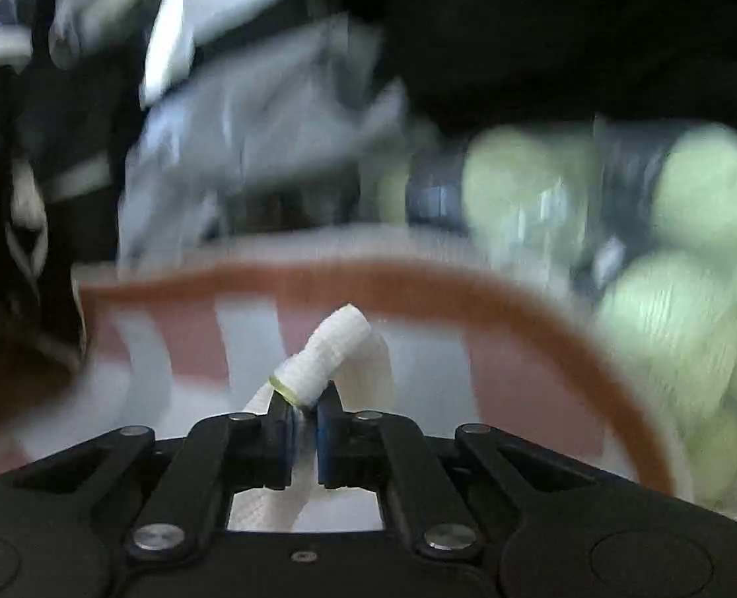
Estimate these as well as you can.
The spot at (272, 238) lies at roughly 328mm from the camera.
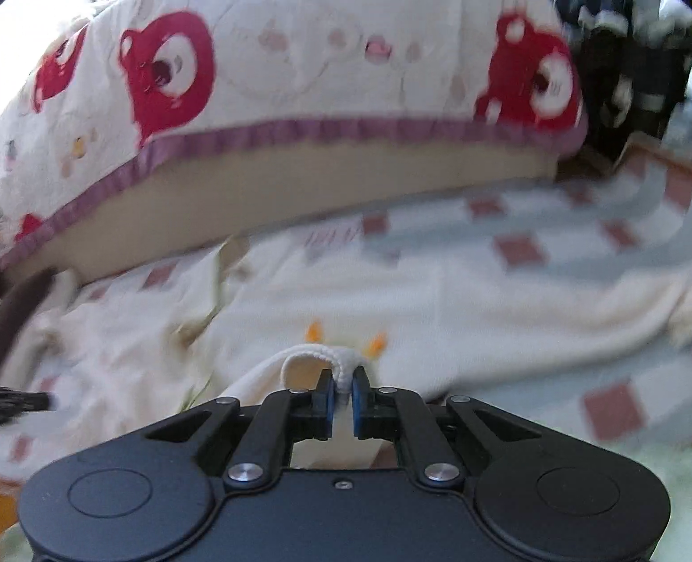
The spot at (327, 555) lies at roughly 36mm from the camera.
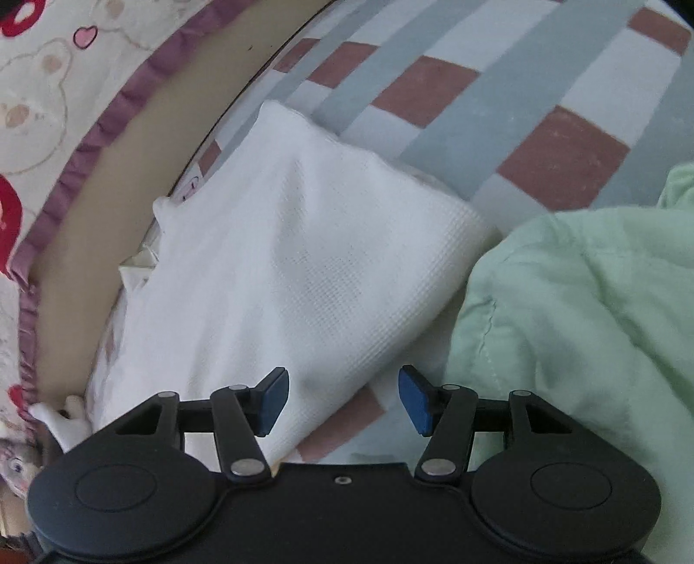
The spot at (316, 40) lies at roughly 322mm from the camera.
